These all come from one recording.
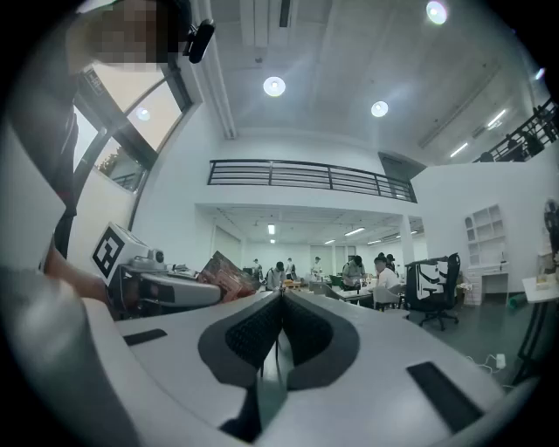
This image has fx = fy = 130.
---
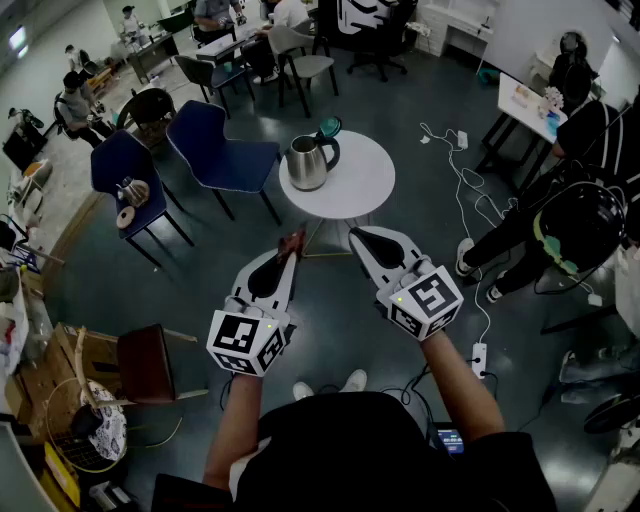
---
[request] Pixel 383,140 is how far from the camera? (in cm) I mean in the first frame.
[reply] 383 cm
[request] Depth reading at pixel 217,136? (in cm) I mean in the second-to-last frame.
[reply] 342 cm
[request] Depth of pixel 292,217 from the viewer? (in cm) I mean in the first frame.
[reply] 430 cm
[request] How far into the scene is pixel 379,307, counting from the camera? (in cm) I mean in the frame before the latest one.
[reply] 142 cm
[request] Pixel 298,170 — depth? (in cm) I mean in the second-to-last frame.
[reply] 339 cm
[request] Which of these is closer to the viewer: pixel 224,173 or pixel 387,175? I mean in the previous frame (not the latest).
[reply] Pixel 224,173
